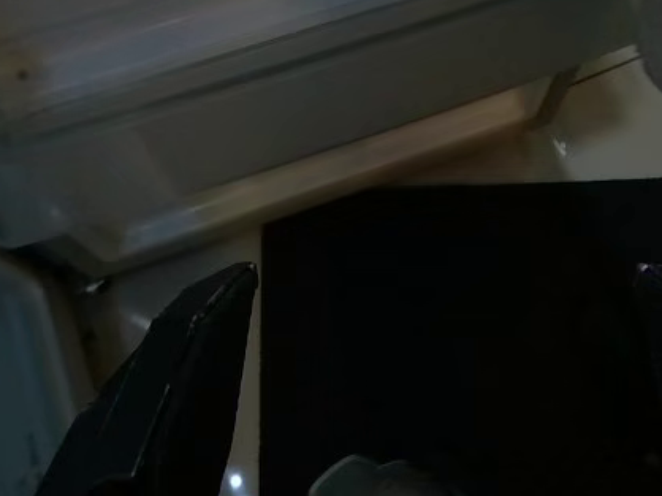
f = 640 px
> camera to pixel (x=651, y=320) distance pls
approx. 10 cm
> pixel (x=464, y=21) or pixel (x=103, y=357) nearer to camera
pixel (x=464, y=21)
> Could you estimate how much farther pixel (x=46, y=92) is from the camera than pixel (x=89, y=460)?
approx. 29 cm
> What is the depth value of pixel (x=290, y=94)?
approx. 38 cm
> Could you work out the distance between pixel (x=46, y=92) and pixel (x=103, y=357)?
approx. 35 cm
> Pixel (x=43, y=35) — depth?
approx. 35 cm
